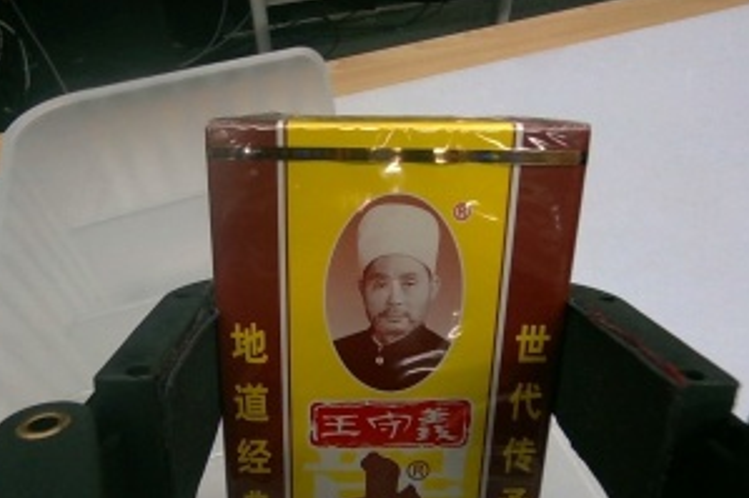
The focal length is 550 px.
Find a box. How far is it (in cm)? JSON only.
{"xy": [394, 221], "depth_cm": 8.1}
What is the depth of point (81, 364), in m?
0.18
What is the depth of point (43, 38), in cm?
144.0
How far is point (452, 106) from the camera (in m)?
0.35
